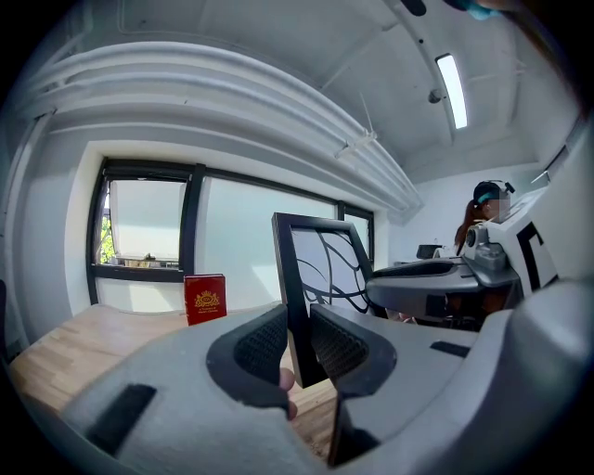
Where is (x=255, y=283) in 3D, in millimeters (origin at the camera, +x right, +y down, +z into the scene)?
(-387, 451, 1261)

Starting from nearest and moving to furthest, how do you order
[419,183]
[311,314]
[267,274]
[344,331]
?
[344,331]
[311,314]
[267,274]
[419,183]

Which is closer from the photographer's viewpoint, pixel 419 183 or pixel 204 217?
pixel 204 217

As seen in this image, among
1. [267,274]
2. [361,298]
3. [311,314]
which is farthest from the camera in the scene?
[267,274]

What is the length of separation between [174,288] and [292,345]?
1.244 meters

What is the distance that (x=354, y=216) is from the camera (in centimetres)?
207.2

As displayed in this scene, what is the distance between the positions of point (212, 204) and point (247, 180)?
38.3 cm

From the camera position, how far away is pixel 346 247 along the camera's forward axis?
14.8 centimetres

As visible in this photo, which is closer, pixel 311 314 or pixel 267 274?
pixel 311 314

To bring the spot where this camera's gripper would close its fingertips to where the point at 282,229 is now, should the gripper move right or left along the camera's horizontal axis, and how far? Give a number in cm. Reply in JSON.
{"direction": "left", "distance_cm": 2.1}

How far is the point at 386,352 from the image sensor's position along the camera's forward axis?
4.2 centimetres

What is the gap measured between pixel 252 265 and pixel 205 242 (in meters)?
0.466

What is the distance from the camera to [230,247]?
1.159 metres

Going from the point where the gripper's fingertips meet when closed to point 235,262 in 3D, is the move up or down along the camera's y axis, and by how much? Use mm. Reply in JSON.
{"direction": "down", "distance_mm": 179}

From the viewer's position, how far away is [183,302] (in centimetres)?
86.9

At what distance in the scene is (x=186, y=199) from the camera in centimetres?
90.2

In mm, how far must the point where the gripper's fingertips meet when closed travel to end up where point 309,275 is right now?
22

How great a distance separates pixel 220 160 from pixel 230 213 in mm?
461

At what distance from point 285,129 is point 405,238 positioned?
10.033ft

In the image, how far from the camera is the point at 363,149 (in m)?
1.059

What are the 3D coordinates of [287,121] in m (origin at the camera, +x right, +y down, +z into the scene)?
(-0.063, -0.782, 0.791)

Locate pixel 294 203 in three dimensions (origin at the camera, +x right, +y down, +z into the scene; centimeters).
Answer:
(-2.1, -36.4, 153.8)

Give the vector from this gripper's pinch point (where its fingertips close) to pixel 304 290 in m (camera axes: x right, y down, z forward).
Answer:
(-0.001, -0.007, 0.005)

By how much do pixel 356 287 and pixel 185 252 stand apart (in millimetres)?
1161

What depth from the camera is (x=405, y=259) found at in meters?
2.427

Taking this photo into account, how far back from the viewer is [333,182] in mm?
1403

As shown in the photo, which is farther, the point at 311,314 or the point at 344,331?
the point at 311,314
